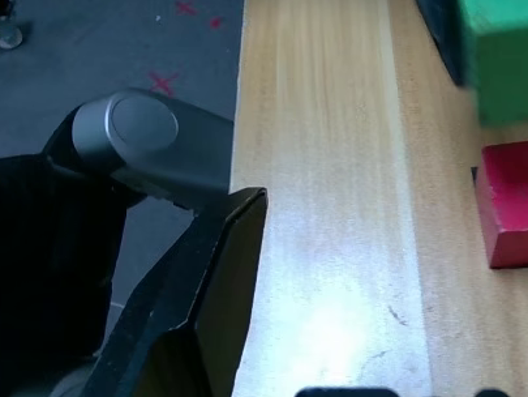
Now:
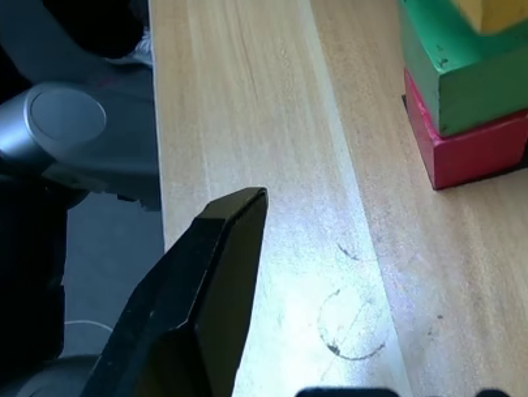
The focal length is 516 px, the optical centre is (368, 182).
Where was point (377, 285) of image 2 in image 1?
[421, 355]
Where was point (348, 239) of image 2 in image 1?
[399, 303]
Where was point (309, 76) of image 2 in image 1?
[383, 133]
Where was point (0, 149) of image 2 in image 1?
[78, 146]
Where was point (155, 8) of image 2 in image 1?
[247, 44]
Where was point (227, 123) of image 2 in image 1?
[299, 167]
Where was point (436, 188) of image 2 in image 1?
[492, 267]
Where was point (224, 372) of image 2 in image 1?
on the gripper
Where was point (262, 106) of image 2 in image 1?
[334, 156]
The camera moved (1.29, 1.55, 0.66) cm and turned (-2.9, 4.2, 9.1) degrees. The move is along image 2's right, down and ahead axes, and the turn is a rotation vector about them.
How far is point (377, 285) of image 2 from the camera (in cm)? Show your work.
In image 1: (421, 355)
Lens distortion: small
With the camera's turn undone = (421, 355) rotated by (2.9, -4.2, -9.1) degrees = (407, 318)
Parallax in y = 318 − 285 = 33 px
Pixels from centre = 318 − 182 = 136 px
Depth = (focal length × move down − pixels from centre × move ahead) / parallax = (516 × 1.55 − 136 × 0.66) / 33 = (799.8 − 89.76) / 33 = 710.04 / 33 = 21.5 cm
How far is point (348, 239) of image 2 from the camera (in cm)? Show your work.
In image 1: (399, 303)
Lens distortion: small
With the camera's turn undone = (399, 303) rotated by (2.9, -4.2, -9.1) degrees = (378, 272)
Parallax in y = 272 − 239 = 33 px
Pixels from centre = 272 − 182 = 90 px
Depth = (focal length × move down − pixels from centre × move ahead) / parallax = (516 × 1.55 − 90 × 0.66) / 33 = (799.8 − 59.4) / 33 = 740.4 / 33 = 22.4 cm
